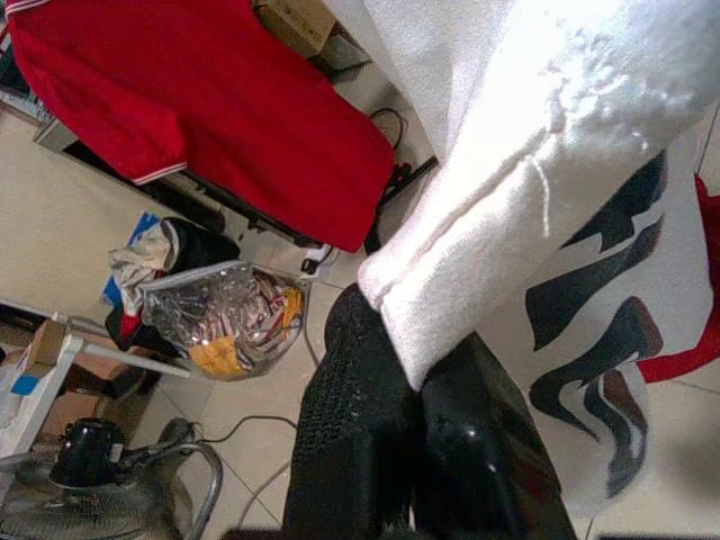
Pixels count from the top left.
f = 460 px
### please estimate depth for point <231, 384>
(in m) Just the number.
1.231

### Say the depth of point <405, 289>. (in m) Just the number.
0.062

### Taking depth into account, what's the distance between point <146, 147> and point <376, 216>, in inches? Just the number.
21.0

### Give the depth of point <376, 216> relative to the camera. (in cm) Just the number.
107.3

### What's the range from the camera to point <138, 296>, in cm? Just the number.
135.7

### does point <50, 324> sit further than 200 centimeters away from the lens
No

